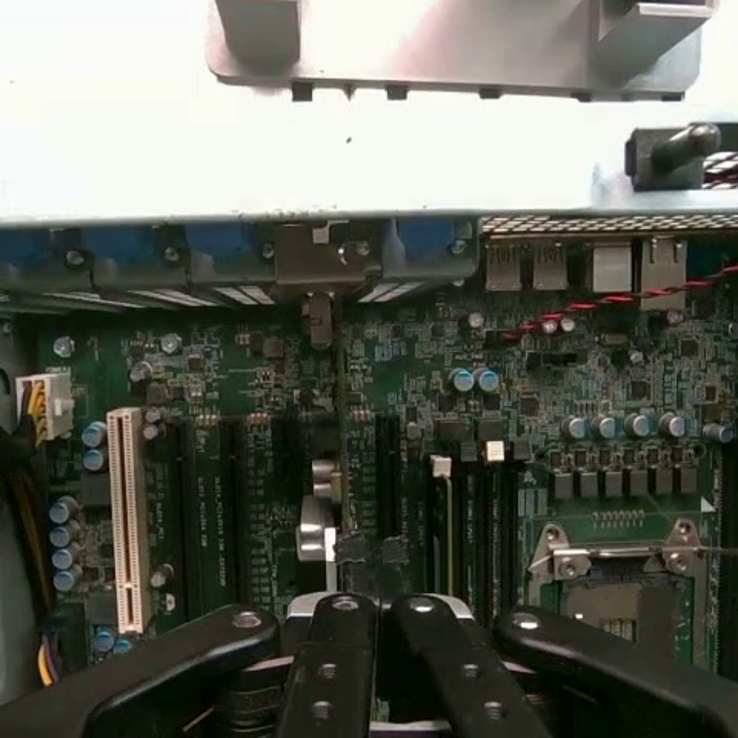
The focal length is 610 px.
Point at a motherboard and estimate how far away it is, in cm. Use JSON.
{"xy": [495, 446], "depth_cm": 22.6}
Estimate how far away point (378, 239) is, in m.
0.128
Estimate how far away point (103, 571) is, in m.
0.242
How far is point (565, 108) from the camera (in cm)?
8.9
